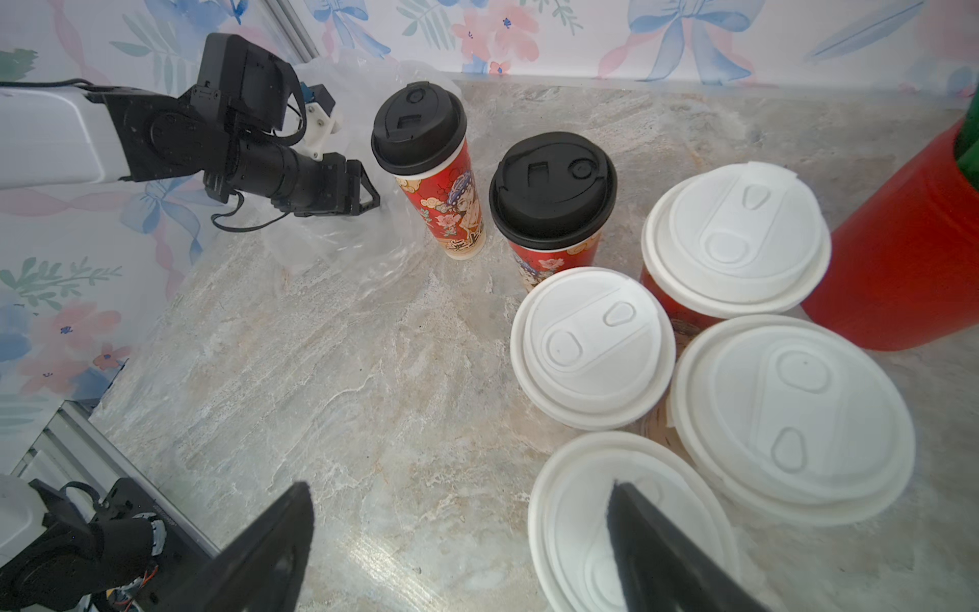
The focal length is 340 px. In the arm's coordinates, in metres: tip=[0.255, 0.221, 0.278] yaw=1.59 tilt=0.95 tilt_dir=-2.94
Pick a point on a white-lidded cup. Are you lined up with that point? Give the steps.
White-lidded cup: at (790, 415)
Where the gripper would land if lowered vertically: (540, 494)
Offset right in the picture ≈ 0.126 m
Offset up in the picture ≈ 0.032 m
Picture right, in the arm's axes = (cos(yaw), sin(yaw)) = (cos(1.59), sin(1.59)) = (-0.019, 1.000)
Picture up, in the arm's axes = (-sin(yaw), cos(yaw)) = (-1.000, -0.019)
Move = offset right * picture right + offset up * picture up = 0.126 * (-0.019, 1.000) + 0.032 * (-1.000, -0.019) = (-0.034, 0.125) m
Goal = tip + move = (0.255, 0.221) + (-0.034, 0.125) = (0.221, 0.346) m
Length of the move = sqrt((-0.034)^2 + 0.125^2) = 0.130 m
Lined up (within 0.02 m)? 0.130 >= 0.02, so no
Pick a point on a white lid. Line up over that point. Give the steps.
White lid: at (593, 345)
Where the gripper would land if lowered vertically: (540, 494)
Offset right in the picture ≈ 0.048 m
Offset up in the picture ≈ 0.069 m
Picture right, in the arm's axes = (cos(yaw), sin(yaw)) = (cos(1.59), sin(1.59)) = (-0.019, 1.000)
Picture up, in the arm's axes = (-sin(yaw), cos(yaw)) = (-1.000, -0.019)
Move = offset right * picture right + offset up * picture up = 0.048 * (-0.019, 1.000) + 0.069 * (-1.000, -0.019) = (-0.070, 0.047) m
Goal = tip + move = (0.255, 0.221) + (-0.070, 0.047) = (0.185, 0.268) m
Length of the move = sqrt((-0.070)^2 + 0.047^2) = 0.084 m
Lined up already (within 0.02 m)? 0.084 >= 0.02, so no
